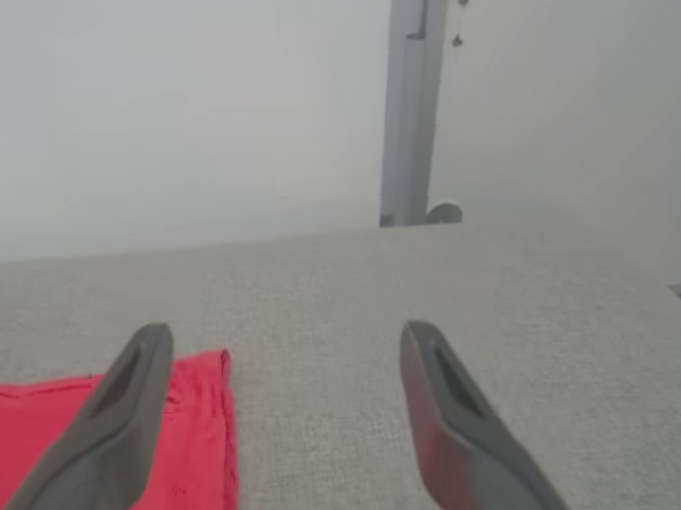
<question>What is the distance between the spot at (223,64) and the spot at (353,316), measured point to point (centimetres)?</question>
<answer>~25.3 centimetres</answer>
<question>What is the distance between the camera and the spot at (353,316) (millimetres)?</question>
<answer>~332 millimetres</answer>
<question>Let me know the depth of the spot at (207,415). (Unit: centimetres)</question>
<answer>~25.5 centimetres</answer>
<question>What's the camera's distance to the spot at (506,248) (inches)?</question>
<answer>~15.6 inches</answer>
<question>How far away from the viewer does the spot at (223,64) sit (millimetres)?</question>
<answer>~454 millimetres</answer>
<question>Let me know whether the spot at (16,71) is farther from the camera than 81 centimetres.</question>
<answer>no</answer>
